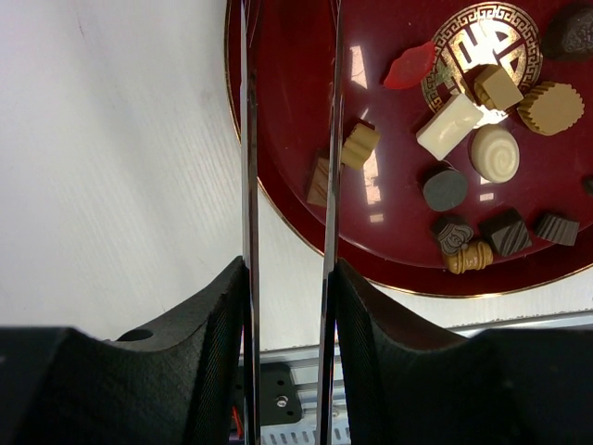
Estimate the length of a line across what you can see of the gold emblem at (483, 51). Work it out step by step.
Real span ≈ 5.8 cm
Edge pixels: (436, 62), (538, 40)
Apparent span = sqrt((538 - 436)^2 + (62 - 40)^2) = 104 px
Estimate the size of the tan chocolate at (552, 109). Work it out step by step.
Real span ≈ 3.0 cm
Edge pixels: (537, 86), (565, 129)
Apparent span = sqrt((565 - 537)^2 + (129 - 86)^2) = 51 px
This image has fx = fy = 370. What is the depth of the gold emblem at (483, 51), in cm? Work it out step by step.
Distance = focal length * real span / apparent span = 370 * 5.8 / 104 = 20.6 cm
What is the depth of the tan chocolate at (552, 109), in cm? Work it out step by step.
Distance = focal length * real span / apparent span = 370 * 3.0 / 51 = 21.8 cm
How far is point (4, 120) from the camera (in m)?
0.253
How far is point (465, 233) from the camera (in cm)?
24.7
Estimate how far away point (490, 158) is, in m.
0.226
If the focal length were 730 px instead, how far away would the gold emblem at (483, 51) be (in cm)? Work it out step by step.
Distance = focal length * real span / apparent span = 730 * 5.8 / 104 = 40.7 cm
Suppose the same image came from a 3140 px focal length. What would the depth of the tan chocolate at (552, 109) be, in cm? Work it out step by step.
Distance = focal length * real span / apparent span = 3140 * 3.0 / 51 = 184.7 cm
